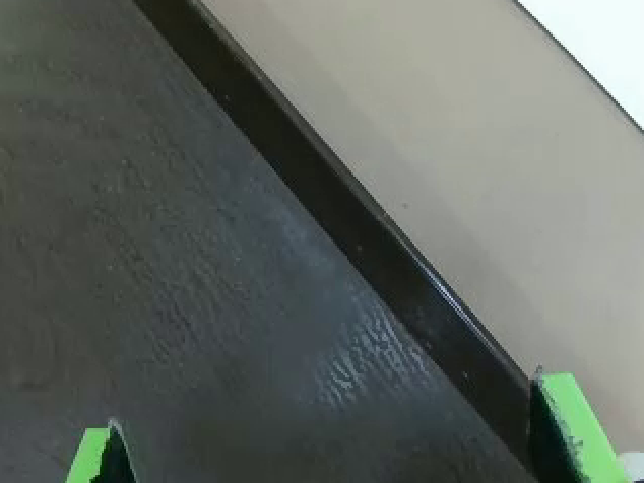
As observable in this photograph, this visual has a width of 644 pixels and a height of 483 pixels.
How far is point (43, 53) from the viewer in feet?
0.865

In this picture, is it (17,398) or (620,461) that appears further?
(17,398)

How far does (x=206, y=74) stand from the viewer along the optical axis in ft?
0.833

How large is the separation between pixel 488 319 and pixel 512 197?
4.2 centimetres

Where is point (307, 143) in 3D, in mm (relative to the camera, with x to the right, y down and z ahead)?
(-5, -32, 236)

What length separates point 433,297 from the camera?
222 mm

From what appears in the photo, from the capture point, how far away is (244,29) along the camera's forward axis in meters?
0.257

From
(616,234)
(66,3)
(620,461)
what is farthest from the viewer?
(66,3)

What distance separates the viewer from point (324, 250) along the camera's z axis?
24.7 centimetres

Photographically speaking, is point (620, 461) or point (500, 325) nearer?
point (620, 461)

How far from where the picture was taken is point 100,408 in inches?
9.99

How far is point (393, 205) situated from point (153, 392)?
0.350ft

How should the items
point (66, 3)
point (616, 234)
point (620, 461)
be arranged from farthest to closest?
point (66, 3) > point (616, 234) > point (620, 461)

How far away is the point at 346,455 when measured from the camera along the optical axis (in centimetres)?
24.3

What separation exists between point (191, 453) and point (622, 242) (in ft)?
0.546

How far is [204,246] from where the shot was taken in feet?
0.828

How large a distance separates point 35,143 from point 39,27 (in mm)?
47

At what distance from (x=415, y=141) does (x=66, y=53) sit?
13.6 cm

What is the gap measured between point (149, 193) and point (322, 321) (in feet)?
0.250

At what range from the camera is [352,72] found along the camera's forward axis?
252 mm

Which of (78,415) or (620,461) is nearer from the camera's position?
(620,461)

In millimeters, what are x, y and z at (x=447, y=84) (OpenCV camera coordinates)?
(44, -54, 248)

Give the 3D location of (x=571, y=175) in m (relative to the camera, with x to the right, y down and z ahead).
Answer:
(0.086, -0.022, 0.241)
